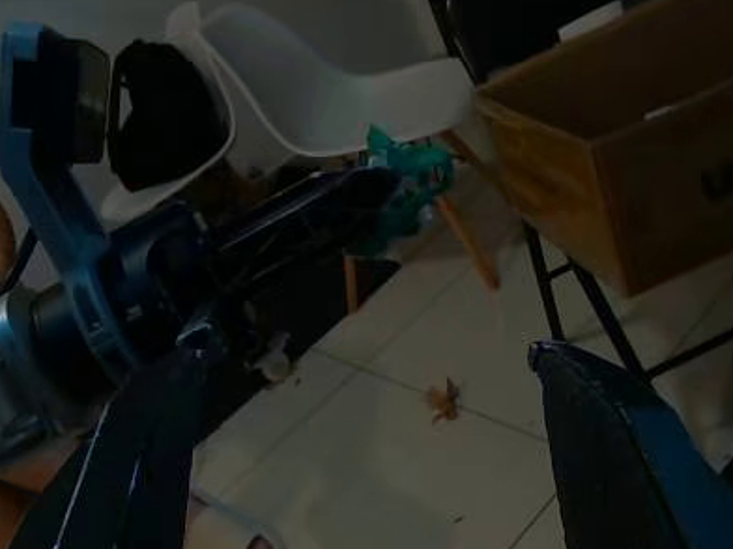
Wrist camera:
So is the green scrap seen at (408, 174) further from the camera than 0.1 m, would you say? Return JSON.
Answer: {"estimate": true}
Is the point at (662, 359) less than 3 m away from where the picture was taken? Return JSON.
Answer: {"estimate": true}
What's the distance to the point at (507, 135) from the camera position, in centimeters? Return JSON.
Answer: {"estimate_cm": 86.3}
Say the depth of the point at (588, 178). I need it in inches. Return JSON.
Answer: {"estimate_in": 28.8}
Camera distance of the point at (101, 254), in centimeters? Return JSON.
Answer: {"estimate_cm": 25.6}
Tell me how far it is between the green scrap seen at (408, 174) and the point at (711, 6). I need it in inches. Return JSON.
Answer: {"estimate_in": 33.4}
